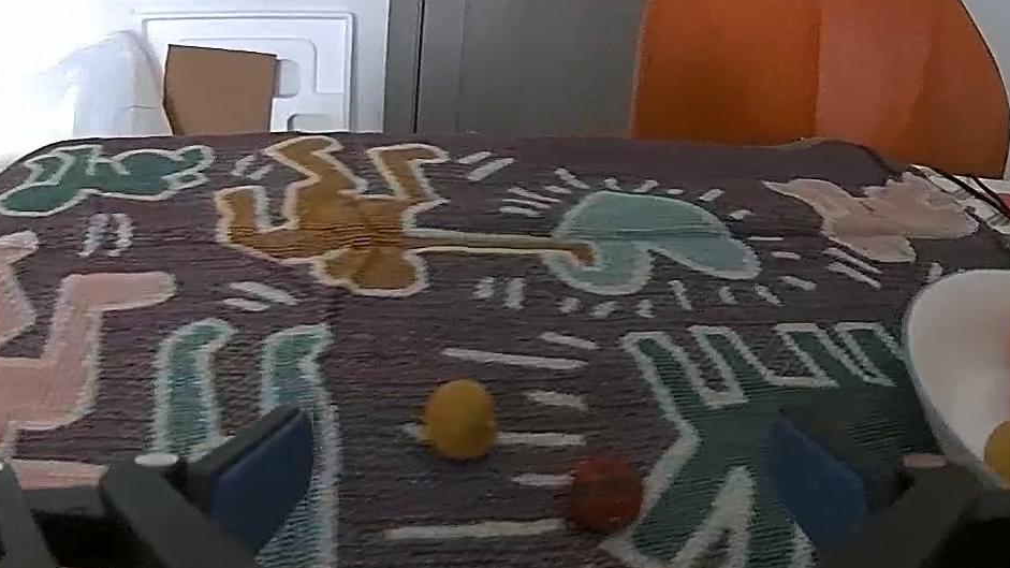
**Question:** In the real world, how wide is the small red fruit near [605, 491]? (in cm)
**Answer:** About 2.7 centimetres.

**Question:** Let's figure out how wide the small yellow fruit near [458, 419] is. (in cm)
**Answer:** About 2.6 centimetres.

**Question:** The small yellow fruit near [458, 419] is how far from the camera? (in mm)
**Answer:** About 259 millimetres.

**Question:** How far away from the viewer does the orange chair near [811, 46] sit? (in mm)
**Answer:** About 834 millimetres.

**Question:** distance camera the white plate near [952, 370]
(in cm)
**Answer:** About 30.6 centimetres.

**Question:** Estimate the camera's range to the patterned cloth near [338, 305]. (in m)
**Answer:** About 0.332 metres.

